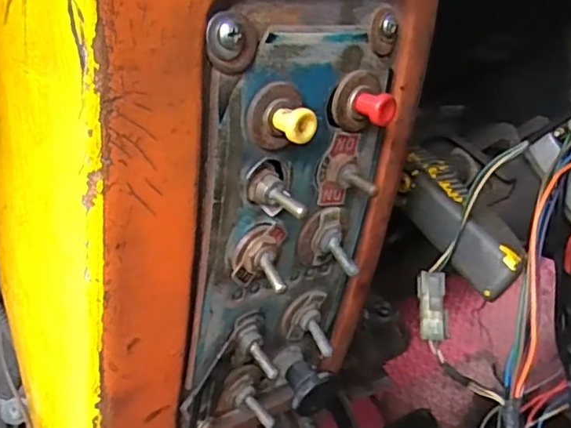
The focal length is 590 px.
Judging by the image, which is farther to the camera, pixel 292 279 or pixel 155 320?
pixel 292 279

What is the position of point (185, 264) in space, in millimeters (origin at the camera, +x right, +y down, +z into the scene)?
(-39, 20, 226)

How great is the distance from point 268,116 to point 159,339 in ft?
0.326

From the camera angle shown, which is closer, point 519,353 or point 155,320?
point 155,320

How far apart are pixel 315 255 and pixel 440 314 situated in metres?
0.079

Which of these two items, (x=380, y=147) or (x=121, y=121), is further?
(x=380, y=147)

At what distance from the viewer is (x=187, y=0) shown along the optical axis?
0.182m

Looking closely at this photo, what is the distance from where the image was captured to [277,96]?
217 millimetres

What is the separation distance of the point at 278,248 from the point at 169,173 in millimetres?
70

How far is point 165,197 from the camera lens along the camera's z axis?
0.675 ft

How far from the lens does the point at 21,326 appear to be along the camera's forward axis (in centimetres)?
31.3

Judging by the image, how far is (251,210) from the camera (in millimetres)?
237

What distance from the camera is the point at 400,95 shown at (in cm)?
26.4

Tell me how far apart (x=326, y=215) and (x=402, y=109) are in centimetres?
5.9

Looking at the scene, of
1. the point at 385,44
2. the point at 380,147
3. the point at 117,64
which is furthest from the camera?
the point at 380,147

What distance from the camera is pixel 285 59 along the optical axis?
8.58 inches

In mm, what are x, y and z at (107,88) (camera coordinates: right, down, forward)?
(-54, -38, 174)

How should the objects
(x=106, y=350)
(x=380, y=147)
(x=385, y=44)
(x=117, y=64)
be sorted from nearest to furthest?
(x=117, y=64), (x=106, y=350), (x=385, y=44), (x=380, y=147)

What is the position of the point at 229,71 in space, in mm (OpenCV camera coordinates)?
(-20, -50, 204)

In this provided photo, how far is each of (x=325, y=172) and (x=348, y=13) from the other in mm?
65

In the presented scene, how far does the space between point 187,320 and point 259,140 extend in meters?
0.081

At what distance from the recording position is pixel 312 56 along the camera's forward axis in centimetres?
22.5

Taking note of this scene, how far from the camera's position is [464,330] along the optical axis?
1.047 metres
